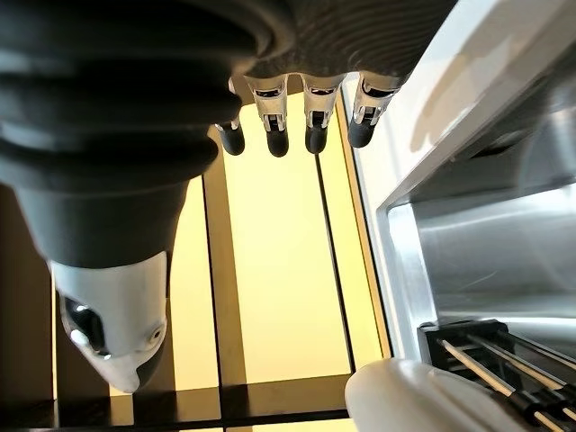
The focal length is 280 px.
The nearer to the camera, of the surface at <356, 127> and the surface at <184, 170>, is the surface at <184, 170>.
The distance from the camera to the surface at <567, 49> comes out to 0.092m.
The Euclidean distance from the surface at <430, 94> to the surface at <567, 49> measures 0.098m.
